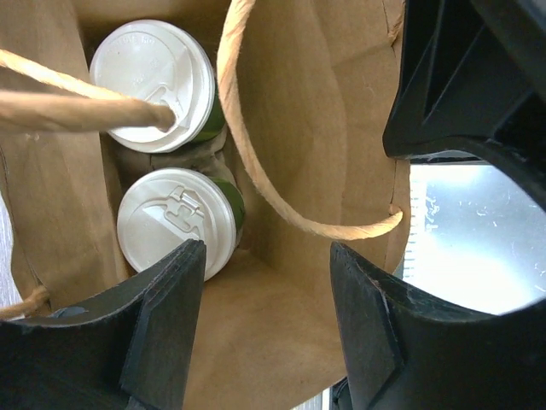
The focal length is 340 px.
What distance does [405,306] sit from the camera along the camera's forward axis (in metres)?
0.077

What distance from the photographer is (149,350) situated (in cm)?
8.2

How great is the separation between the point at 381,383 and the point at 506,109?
6.9cm

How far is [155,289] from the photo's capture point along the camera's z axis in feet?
0.298

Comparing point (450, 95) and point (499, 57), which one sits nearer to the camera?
point (499, 57)

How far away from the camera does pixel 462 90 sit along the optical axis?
92 millimetres

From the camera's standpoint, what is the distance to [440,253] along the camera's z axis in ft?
1.410

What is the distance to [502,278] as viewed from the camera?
0.449m

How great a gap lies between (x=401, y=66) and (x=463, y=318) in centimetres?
9.4

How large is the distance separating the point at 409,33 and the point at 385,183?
0.066m

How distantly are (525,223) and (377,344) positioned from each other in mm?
476

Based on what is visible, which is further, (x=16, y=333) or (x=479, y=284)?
(x=479, y=284)

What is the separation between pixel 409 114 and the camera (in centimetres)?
12.4

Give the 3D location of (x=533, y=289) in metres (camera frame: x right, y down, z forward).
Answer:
(0.360, 0.114, 0.458)

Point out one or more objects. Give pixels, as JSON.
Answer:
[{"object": "round white plastic lid", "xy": [153, 85]}, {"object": "brown-lined green paper bag", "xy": [316, 128]}]

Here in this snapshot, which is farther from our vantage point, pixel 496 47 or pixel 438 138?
pixel 438 138

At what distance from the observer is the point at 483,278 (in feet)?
1.458

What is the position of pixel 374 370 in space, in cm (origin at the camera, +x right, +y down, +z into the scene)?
(2.6, 4.2, 8.6)
